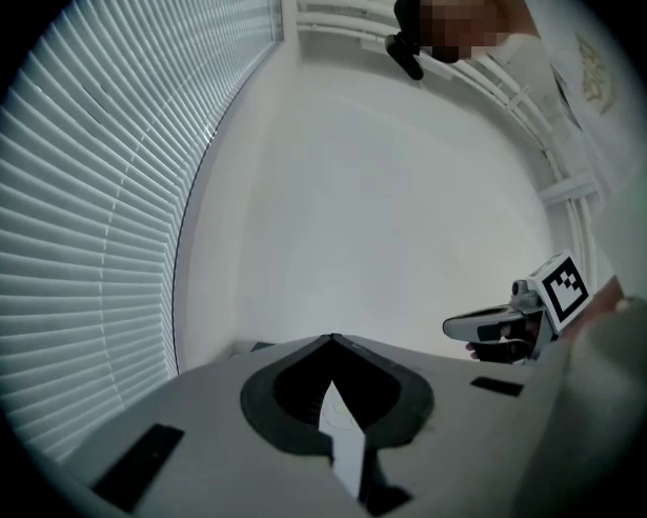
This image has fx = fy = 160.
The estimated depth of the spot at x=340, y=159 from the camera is 721 mm.
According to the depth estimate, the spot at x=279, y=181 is 681 mm from the camera.
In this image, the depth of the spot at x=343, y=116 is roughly 783 mm.
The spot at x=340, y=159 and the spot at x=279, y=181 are 324 mm apart.
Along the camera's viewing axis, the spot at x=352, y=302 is 613 mm out.
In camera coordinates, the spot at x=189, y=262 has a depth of 360 mm.
